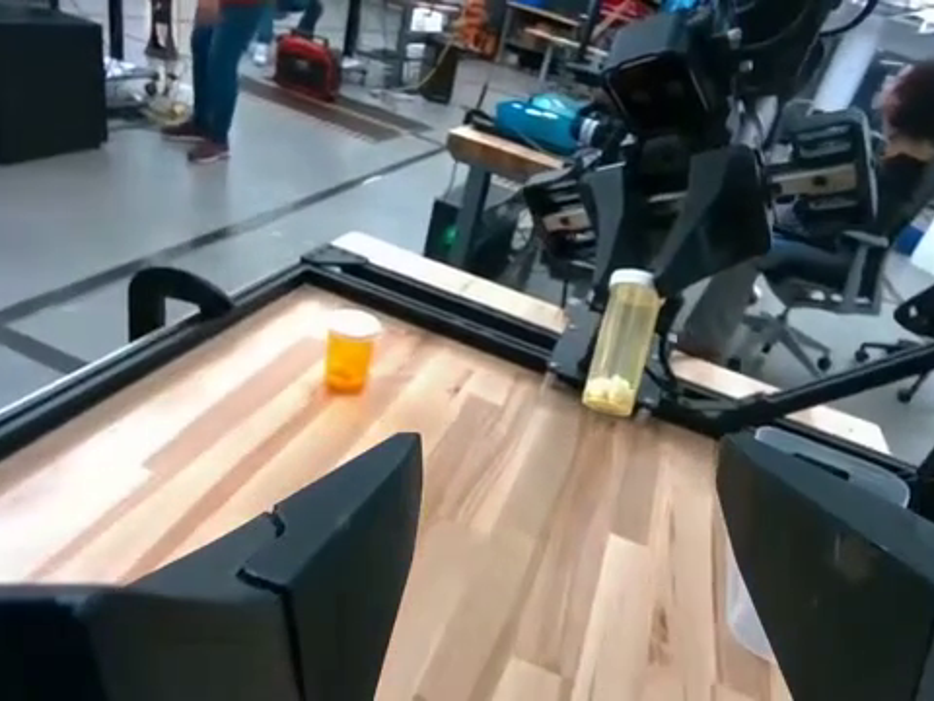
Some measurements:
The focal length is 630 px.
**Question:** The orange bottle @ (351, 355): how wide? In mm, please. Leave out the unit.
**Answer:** 43

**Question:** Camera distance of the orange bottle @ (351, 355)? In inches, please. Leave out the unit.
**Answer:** 22.5

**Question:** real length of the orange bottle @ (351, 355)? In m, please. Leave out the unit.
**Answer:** 0.076

